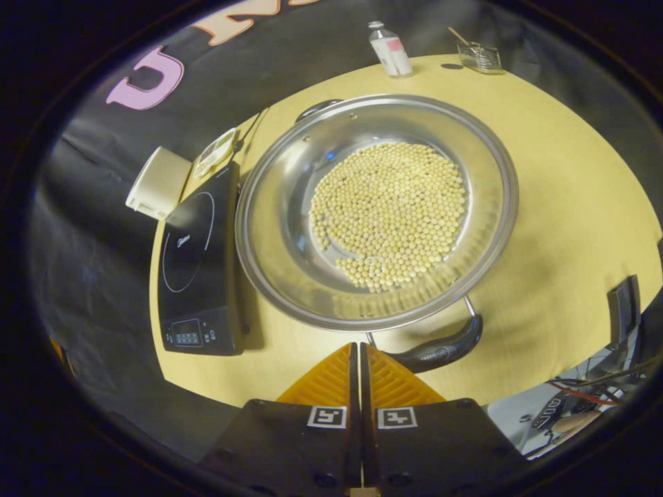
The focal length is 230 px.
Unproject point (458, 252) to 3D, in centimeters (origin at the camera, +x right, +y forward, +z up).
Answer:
(11.7, 18.0, -0.3)

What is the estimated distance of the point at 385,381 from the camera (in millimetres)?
90

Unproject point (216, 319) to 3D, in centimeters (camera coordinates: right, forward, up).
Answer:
(-15.6, 25.0, -10.3)

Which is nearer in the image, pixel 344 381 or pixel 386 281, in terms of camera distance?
pixel 344 381

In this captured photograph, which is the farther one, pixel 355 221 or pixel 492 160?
pixel 355 221

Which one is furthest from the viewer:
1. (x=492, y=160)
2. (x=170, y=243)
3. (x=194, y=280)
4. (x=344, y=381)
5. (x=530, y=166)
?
(x=170, y=243)

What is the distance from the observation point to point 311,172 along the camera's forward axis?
28.2cm

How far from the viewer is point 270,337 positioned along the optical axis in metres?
0.28

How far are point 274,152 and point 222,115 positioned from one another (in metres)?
0.50

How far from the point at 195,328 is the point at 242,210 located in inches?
8.51

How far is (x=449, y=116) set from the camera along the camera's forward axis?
0.554ft

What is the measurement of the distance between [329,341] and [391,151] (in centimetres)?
27.6

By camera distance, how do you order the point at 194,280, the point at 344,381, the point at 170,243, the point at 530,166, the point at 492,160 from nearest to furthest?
the point at 344,381 < the point at 492,160 < the point at 530,166 < the point at 194,280 < the point at 170,243

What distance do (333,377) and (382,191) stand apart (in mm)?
219

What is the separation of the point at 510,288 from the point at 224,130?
0.83 meters

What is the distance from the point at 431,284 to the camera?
170 millimetres

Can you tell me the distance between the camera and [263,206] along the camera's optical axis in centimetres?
25.8

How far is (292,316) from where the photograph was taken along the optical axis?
0.18 meters

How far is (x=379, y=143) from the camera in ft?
0.85

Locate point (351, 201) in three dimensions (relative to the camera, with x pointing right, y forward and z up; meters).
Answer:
(0.023, 0.257, 0.063)

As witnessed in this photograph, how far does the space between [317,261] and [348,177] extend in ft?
0.41

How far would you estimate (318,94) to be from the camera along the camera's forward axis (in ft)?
1.40

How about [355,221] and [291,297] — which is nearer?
[291,297]
